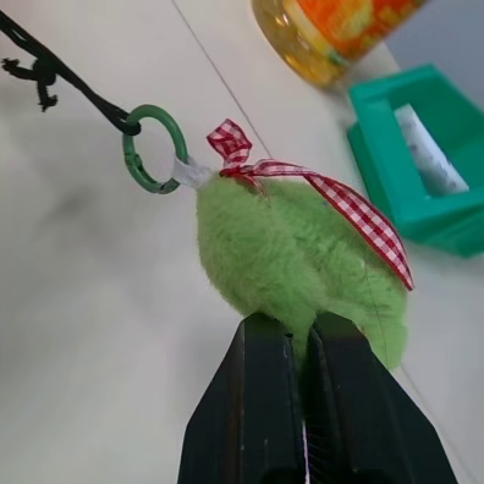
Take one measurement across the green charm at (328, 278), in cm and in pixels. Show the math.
True span ~ 6.0 cm
Edges: (210, 172), (404, 346)
Span in the image = sqrt((404 - 210)**2 + (346 - 172)**2) = 261 px
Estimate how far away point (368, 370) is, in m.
0.074
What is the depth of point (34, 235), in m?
0.165
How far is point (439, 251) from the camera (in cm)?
42.3
